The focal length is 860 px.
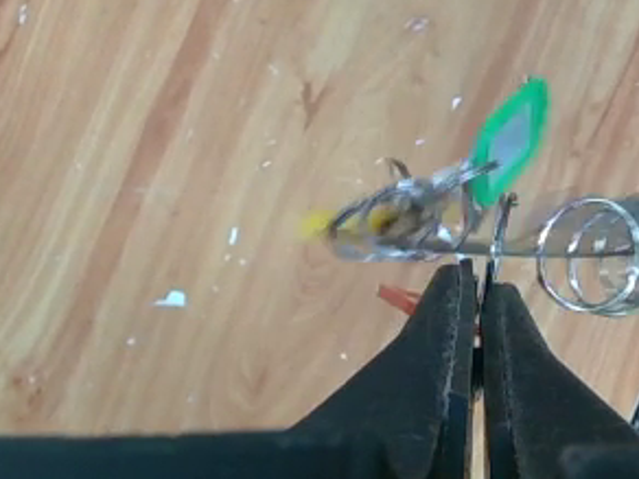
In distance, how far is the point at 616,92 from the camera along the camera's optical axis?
15.59 inches

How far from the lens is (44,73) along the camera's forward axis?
0.446m

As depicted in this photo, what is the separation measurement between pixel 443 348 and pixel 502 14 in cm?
33.4

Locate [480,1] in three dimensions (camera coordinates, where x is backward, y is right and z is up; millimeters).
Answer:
(-407, 78, 117)

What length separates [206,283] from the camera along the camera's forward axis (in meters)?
0.432

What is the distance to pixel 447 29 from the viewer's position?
41.0 centimetres

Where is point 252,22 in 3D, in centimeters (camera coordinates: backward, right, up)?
(-42.8, -3.2, 10.7)

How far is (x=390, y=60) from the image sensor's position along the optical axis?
1.363 ft

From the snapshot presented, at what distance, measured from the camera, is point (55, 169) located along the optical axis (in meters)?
0.445

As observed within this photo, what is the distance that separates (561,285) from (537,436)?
1.107ft

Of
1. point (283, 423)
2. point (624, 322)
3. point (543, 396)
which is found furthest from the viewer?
point (283, 423)

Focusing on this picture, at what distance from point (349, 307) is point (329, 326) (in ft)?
0.044

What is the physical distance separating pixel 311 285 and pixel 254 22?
0.432 feet

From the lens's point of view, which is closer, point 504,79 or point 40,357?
point 504,79

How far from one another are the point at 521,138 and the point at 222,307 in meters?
0.166

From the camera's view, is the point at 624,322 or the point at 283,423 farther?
the point at 283,423

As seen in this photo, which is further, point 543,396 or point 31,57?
point 31,57

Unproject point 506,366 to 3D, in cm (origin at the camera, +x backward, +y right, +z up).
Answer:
(-9.7, 2.1, -1.5)

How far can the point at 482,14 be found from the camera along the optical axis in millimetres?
407

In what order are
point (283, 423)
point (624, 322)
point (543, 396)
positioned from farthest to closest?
point (283, 423) > point (624, 322) > point (543, 396)

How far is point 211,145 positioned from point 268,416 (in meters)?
0.134

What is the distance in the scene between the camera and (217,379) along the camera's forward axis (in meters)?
0.432

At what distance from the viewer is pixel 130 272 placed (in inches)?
17.29
